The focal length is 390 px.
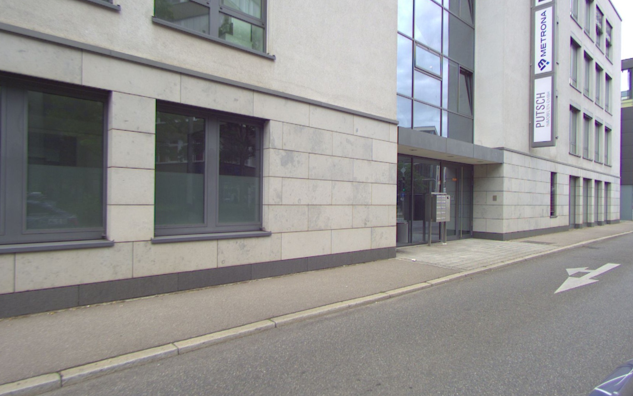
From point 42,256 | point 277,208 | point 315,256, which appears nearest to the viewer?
point 42,256

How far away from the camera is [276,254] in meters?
7.11

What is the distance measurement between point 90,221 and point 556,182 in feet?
65.8

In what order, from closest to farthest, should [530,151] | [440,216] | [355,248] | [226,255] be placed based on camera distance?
1. [226,255]
2. [355,248]
3. [440,216]
4. [530,151]

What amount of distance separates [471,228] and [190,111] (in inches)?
516

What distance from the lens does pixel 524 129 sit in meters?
15.9

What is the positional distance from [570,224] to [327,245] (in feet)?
57.0

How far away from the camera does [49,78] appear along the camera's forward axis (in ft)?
15.5

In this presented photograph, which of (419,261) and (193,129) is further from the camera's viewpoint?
(193,129)

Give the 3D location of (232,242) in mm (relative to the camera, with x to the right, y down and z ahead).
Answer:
(-1418, 726, 6464)

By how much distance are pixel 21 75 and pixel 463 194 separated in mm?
13373

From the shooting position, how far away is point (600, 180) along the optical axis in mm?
25899

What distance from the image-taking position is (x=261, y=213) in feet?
23.3

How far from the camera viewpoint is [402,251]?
10.4 m

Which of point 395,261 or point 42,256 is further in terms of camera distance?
point 395,261

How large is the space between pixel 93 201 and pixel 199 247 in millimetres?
1656

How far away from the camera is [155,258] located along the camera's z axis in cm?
554

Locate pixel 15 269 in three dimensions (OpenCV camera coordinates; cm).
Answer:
(-356, 81, 438)

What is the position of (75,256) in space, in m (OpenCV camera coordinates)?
(-3.10, 0.73, 4.82)

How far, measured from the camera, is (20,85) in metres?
4.55

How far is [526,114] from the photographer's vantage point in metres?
16.0

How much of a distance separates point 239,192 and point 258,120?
4.35 feet

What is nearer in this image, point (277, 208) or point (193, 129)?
point (277, 208)
